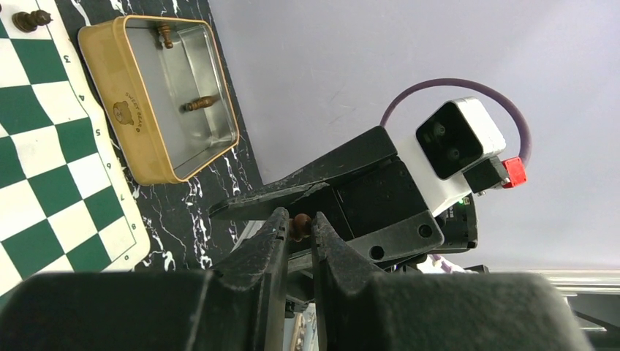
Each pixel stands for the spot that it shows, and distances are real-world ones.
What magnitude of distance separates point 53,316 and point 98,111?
358mm

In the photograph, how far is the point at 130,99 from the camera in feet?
1.079

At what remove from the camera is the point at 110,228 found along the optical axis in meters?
0.332

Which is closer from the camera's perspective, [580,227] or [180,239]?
[180,239]

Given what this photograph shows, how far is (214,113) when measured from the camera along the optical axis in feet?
1.706

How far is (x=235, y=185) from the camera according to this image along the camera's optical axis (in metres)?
0.607

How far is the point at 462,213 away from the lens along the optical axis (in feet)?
0.849

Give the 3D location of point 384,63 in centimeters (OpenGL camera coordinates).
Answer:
(15.0, 21.5, -58.7)

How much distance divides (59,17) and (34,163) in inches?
5.71

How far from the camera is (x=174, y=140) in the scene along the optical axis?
444mm

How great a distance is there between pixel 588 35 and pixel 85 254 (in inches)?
30.04

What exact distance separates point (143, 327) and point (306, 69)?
2.073ft

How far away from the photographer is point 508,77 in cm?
55.8

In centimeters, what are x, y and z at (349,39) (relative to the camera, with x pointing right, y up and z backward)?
(8.2, 25.6, -57.9)

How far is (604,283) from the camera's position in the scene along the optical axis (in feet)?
2.278

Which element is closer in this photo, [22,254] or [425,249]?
[425,249]
